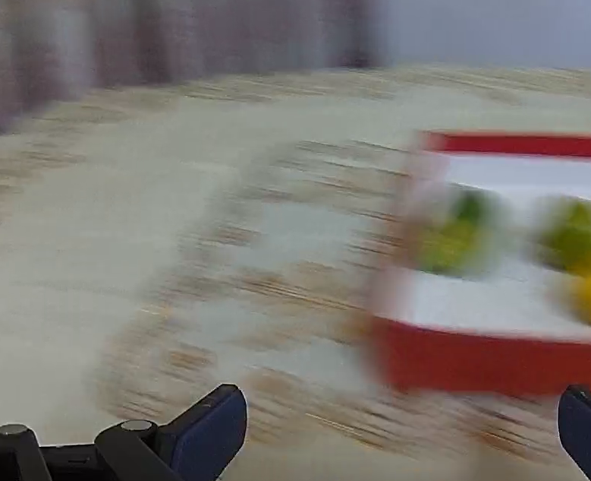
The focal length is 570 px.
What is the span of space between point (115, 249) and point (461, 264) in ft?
0.686

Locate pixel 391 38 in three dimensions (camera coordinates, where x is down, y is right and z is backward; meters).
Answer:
(-0.485, 0.217, -1.290)

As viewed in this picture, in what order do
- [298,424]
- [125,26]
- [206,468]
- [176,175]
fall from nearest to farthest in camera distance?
[206,468]
[298,424]
[176,175]
[125,26]

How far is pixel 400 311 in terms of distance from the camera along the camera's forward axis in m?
0.246

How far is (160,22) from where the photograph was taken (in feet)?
3.040

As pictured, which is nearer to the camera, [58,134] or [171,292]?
[171,292]

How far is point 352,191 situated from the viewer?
0.363 metres

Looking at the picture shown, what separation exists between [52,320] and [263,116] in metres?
0.294

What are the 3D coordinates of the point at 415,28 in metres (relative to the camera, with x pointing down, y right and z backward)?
(-0.497, 0.265, -1.242)

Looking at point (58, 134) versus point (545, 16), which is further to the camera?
point (545, 16)

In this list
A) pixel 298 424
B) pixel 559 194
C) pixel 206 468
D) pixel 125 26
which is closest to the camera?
pixel 206 468

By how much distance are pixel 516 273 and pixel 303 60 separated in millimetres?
1062

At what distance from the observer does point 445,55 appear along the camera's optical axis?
48.46 inches

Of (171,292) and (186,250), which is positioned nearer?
(171,292)

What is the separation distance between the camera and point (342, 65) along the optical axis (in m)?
1.319

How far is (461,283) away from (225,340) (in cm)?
11.3

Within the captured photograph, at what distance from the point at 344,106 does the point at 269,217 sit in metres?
0.205

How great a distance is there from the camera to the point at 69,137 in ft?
1.854

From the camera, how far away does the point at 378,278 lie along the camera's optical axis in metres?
0.277

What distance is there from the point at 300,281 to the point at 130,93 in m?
0.490

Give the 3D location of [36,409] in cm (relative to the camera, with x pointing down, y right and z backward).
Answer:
(7.3, -12.0, -23.0)

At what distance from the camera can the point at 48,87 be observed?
0.827 m

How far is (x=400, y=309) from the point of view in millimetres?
245
